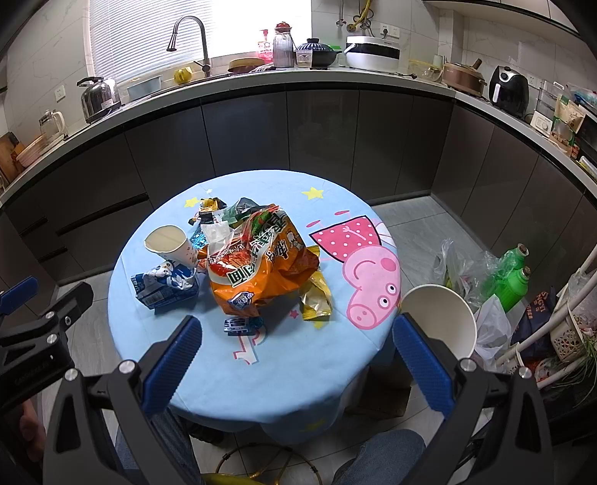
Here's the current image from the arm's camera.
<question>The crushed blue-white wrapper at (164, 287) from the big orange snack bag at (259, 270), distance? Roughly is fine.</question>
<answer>161 mm.</answer>
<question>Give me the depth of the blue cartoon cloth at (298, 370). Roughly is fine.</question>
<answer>264 mm.</answer>
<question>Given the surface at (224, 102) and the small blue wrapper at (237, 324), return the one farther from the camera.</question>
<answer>The surface at (224, 102).</answer>
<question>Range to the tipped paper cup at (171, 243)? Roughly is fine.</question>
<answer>340 mm.</answer>
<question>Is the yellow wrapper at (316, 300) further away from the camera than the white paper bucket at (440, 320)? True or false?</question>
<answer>False.</answer>
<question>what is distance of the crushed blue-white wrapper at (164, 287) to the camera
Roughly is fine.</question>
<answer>311 mm.</answer>
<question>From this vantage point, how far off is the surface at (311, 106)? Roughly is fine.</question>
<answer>886 mm.</answer>
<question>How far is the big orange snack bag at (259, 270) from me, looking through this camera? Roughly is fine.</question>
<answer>286 mm.</answer>
